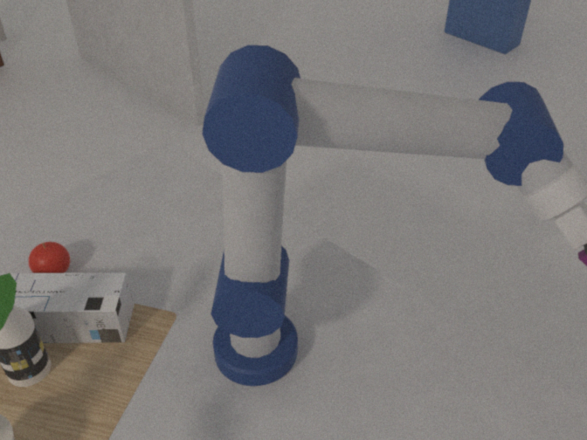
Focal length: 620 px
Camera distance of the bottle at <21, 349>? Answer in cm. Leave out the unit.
82.7
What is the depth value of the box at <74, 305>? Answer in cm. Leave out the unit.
88.8
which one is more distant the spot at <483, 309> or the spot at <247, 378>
spot at <483, 309>
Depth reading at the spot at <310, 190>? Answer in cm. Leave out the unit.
240.6
